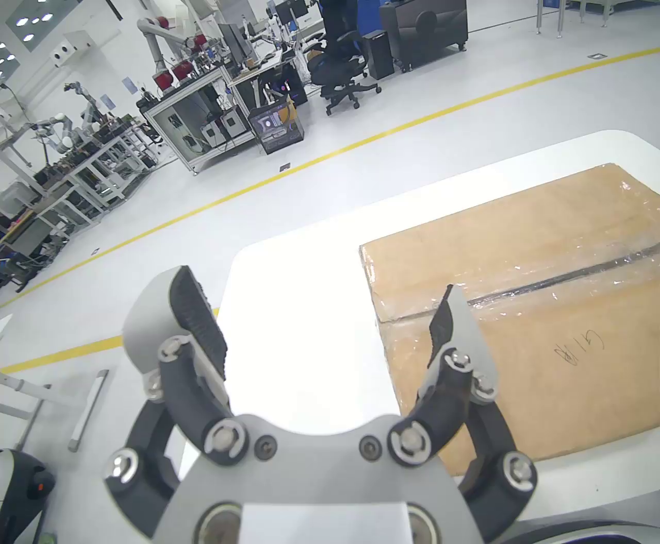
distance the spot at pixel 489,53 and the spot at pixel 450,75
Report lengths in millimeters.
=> 605 mm.
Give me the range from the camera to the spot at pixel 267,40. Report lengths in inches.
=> 166.9 in.
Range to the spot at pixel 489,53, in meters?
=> 2.453 m.
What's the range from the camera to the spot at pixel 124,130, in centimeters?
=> 406.3 cm.
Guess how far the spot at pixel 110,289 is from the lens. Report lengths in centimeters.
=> 218.8 cm.
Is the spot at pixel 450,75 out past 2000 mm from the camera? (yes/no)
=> Yes.
